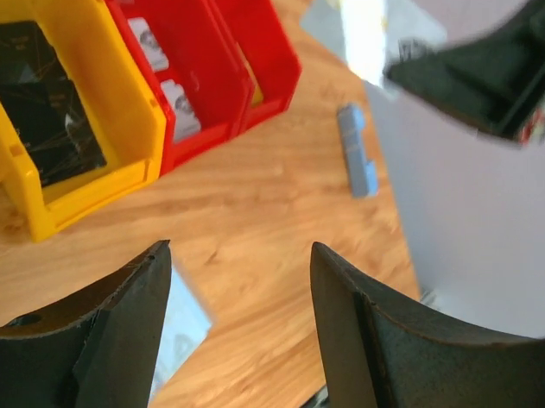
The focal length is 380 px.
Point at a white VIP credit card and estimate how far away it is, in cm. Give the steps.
Position in the image: (154, 46)
Opposite edges: (135, 18), (163, 69)
Size in the image = √((163 - 135)² + (69 - 18)²) = 58 px
Actual size ≈ 5.9 cm
Distance = focal length · actual size / size in the image = 380 · 5.9 / 58 = 38.7 cm
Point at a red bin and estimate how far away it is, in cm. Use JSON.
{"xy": [171, 26], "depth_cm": 40.0}
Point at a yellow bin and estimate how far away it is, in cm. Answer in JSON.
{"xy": [72, 17], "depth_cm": 29.9}
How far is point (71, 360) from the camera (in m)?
0.062
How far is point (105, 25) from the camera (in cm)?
28.4
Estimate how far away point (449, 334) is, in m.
0.064
